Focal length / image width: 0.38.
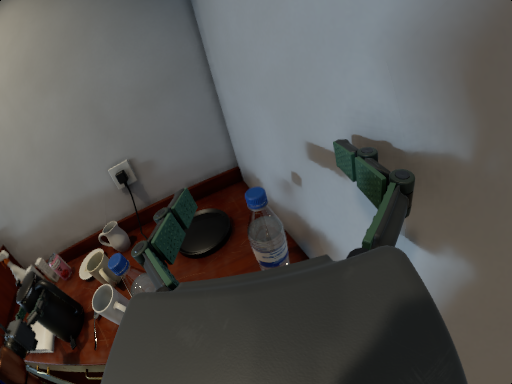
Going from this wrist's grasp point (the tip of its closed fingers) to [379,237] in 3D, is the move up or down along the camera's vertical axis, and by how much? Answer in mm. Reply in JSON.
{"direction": "down", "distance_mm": 32}

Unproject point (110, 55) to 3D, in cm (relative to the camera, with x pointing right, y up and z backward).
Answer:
(-43.7, 41.0, -35.4)

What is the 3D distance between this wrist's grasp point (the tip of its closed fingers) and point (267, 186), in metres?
0.324

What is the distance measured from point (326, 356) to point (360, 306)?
0.49 inches

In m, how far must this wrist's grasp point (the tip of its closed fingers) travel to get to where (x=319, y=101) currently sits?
0.105

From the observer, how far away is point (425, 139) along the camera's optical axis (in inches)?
3.66

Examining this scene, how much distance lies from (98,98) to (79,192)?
340 millimetres

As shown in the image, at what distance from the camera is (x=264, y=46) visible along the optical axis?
0.706 ft

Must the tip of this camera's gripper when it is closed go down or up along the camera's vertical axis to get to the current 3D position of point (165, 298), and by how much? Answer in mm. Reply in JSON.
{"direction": "down", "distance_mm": 47}

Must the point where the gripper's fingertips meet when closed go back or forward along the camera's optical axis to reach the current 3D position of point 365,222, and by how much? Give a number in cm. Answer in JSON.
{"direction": "forward", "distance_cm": 2.3}

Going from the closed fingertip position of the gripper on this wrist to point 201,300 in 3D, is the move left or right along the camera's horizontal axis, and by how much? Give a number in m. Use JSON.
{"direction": "left", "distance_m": 0.019}

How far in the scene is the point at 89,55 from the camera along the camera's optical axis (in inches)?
12.49

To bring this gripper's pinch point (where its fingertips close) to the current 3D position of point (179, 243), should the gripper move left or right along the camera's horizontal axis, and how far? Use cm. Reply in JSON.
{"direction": "left", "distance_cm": 6.4}

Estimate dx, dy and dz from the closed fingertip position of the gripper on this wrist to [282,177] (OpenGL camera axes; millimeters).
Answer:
(48, 14, -205)

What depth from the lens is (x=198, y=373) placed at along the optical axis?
0.089ft

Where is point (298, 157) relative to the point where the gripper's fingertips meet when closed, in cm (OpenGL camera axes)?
(6.0, 3.8, -11.2)

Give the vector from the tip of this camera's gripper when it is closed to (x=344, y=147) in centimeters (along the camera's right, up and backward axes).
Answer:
(6.4, 2.0, 3.5)

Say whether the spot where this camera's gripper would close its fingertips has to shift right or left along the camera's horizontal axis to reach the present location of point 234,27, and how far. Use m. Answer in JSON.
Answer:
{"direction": "left", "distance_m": 0.042}

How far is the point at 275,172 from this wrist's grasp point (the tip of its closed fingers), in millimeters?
233

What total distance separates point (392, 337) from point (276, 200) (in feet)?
1.479
